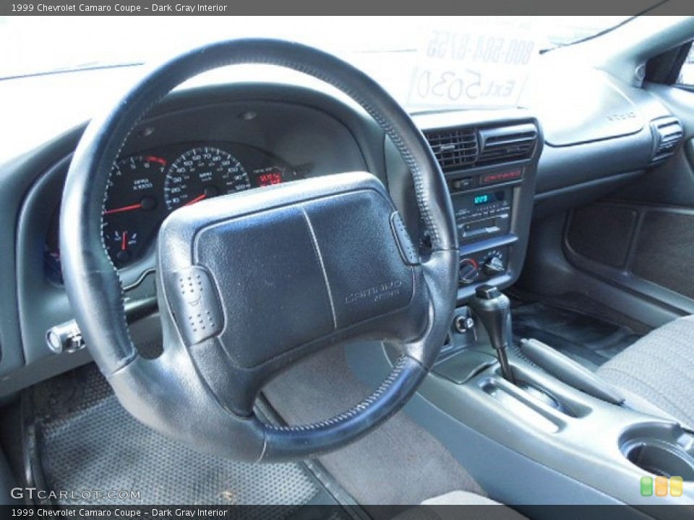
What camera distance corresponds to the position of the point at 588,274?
240cm

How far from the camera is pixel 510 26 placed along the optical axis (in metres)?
1.80

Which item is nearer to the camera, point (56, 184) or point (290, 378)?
point (56, 184)

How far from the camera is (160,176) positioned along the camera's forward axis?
118 cm

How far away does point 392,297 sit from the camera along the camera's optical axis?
89 cm

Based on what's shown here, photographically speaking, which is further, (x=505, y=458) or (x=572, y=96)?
(x=572, y=96)

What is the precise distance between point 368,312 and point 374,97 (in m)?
0.32

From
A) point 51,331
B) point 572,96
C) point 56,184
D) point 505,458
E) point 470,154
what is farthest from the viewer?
point 572,96

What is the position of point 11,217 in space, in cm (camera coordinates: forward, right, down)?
(91, -50, -6)

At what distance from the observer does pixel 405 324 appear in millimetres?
904

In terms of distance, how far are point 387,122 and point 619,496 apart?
28.9 inches

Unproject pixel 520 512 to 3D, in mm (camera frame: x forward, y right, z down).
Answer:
(1218, 343, 500)

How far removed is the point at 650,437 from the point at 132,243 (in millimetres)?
1051

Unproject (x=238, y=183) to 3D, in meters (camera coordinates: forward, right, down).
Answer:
(1.31, -0.23, -0.16)

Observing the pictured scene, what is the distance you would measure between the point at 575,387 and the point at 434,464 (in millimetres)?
354

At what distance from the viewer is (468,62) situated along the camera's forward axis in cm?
166

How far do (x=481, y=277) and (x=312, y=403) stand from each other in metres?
0.54

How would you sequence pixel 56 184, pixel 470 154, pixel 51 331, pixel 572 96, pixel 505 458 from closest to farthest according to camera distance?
pixel 51 331 → pixel 56 184 → pixel 505 458 → pixel 470 154 → pixel 572 96

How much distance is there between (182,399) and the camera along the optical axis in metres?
0.70

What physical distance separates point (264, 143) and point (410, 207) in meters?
0.34

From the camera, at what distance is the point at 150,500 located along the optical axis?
4.66ft

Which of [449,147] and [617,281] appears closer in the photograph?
[449,147]

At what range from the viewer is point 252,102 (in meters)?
1.14
